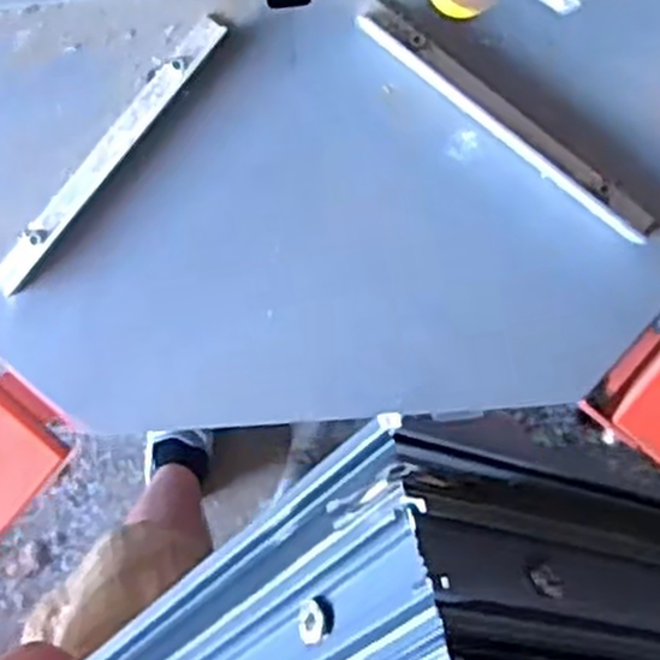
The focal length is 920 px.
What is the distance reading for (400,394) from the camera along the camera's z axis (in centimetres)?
63.4

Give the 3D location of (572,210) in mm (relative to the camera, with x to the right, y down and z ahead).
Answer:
(152, -79, 618)

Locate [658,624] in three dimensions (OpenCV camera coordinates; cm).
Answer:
(8.0, 7.2, 26.4)

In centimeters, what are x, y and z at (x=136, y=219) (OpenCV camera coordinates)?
(-12.9, -7.4, 59.9)

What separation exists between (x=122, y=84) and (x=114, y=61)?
0.054ft

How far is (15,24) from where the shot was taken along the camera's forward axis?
581mm

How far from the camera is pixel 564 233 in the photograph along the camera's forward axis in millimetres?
622

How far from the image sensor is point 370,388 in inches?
24.98

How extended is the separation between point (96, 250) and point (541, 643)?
1.439ft

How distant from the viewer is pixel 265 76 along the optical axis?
59.1 centimetres

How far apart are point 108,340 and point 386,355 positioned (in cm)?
18.5

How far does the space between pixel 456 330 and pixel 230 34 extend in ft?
0.805

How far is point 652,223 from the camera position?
24.27 inches

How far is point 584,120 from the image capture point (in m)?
0.609

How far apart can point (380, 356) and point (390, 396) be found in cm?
2.6

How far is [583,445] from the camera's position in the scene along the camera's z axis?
65.7cm

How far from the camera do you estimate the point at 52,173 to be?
0.597 meters
